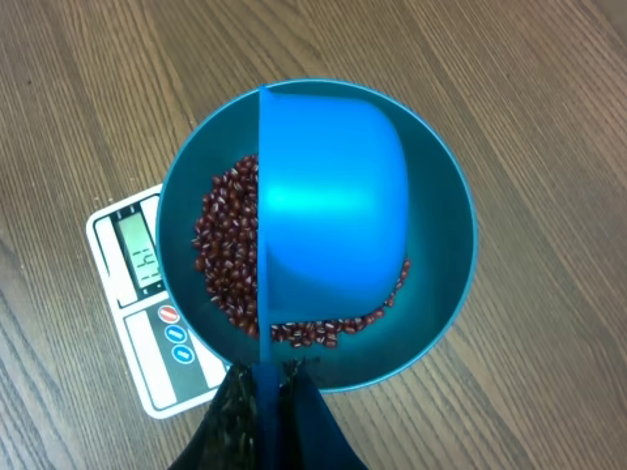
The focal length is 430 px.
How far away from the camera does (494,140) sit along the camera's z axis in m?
0.359

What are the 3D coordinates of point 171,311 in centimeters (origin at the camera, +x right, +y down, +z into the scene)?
(-9.8, 5.2, 28.5)

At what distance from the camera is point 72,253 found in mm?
304

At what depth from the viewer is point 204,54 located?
0.349m

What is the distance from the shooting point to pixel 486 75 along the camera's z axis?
372 millimetres

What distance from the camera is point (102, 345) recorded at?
29.3 centimetres

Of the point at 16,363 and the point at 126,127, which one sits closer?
the point at 16,363

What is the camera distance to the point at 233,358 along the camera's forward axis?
0.695 ft

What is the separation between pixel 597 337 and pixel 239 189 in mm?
287

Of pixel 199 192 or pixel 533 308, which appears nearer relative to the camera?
pixel 199 192

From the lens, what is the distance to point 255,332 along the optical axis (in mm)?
247

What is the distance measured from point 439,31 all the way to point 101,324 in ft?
1.204

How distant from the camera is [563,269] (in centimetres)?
34.1

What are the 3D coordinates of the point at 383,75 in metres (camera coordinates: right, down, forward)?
(0.058, -0.135, 0.362)

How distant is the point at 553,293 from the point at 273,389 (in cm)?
32.1

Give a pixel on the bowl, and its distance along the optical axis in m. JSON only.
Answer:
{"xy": [456, 261], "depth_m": 0.235}

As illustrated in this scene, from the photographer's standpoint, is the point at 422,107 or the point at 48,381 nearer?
the point at 48,381

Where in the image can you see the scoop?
(332,223)

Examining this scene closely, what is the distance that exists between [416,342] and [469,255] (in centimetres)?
5.3
